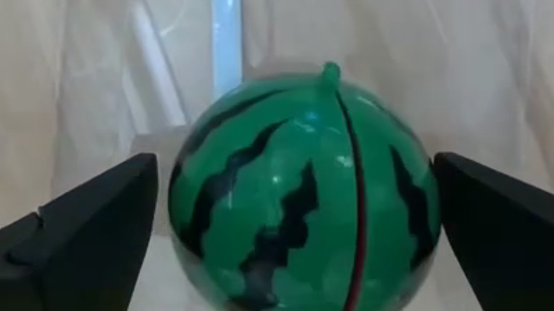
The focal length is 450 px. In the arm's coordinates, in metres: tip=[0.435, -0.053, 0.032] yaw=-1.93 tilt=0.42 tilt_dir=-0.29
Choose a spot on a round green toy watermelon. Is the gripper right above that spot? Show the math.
Round green toy watermelon: pixel (302, 192)
Where the gripper would land: (300, 177)
Offset right in the image ≈ -0.001 m
Offset up in the image ≈ 0.000 m
Image right, in the arm's axes = (cos(yaw), sin(yaw)) = (cos(-1.93), sin(-1.93)) = (-0.352, -0.936)
Image up, in the arm's axes = (-sin(yaw), cos(yaw)) = (0.936, -0.352)
Move = offset right · image right + offset up · image up = -0.001 · (-0.352, -0.936) + 0.000 · (0.936, -0.352) = (0.000, 0.001) m
Goal = tip + move = (0.435, -0.053) + (0.000, 0.001) = (0.435, -0.052) m
Distance to move = √(0.000² + 0.001²) = 0.001 m
Lined up (within 0.02 m)? 0.001 < 0.02, so yes
